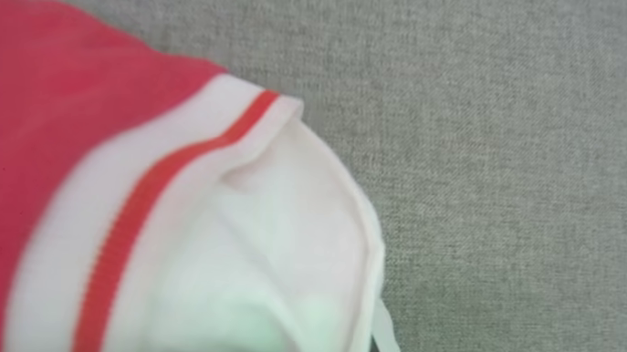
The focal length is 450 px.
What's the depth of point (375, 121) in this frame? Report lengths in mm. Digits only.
130

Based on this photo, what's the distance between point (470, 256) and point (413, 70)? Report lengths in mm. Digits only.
57

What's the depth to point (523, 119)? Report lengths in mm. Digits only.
140

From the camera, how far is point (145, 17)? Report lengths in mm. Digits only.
123

